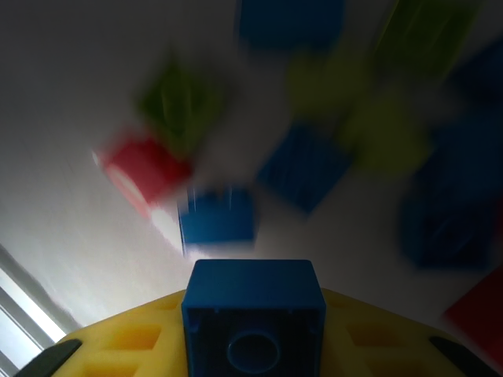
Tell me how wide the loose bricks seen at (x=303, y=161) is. Approx. 2.9 centimeters
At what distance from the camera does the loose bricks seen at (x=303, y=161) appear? Approx. 13.5 centimeters
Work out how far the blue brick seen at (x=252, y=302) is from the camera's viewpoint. Approx. 6.8 centimeters
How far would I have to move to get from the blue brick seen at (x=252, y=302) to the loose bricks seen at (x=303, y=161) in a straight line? Approx. 8.0 centimeters
